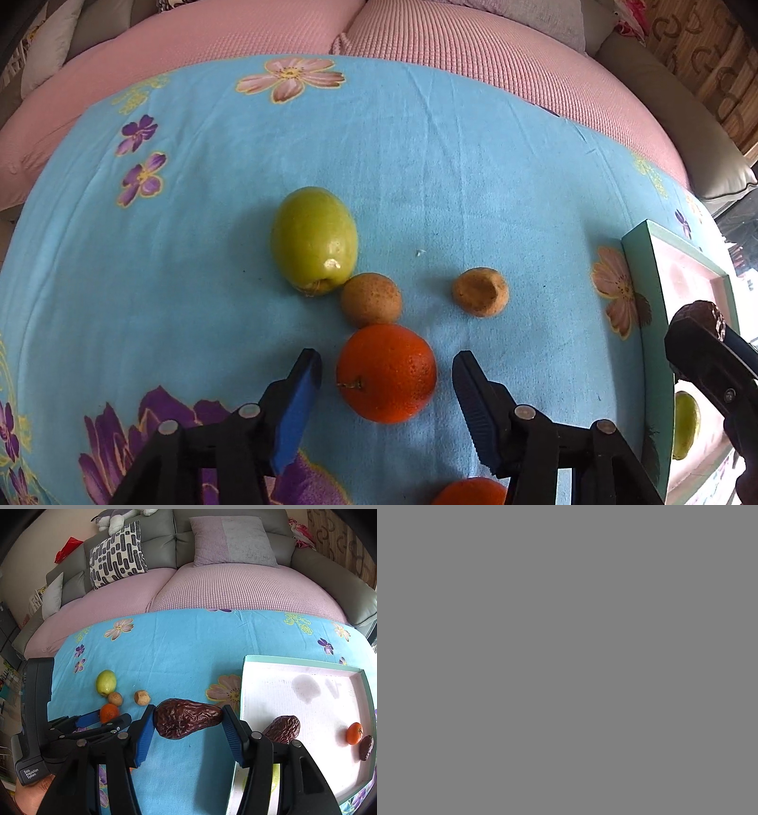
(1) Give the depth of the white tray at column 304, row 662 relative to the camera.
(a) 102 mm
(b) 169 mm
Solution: b
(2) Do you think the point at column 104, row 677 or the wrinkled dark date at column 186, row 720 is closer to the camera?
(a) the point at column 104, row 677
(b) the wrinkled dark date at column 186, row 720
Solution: b
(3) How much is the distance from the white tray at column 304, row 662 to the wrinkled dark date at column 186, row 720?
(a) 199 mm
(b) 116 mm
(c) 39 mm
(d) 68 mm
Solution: a
